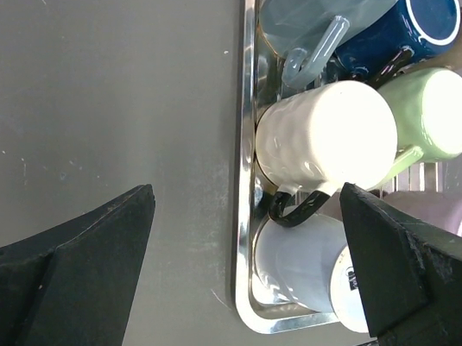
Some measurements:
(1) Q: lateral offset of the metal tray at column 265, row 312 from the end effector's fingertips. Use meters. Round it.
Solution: Right 0.02 meters
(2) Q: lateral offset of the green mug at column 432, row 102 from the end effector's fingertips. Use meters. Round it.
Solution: Right 0.15 meters
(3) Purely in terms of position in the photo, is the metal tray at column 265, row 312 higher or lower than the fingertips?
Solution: Lower
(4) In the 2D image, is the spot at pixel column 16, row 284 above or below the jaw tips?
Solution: Below
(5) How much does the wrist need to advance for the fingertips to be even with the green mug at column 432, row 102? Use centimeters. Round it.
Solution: ~13 centimeters
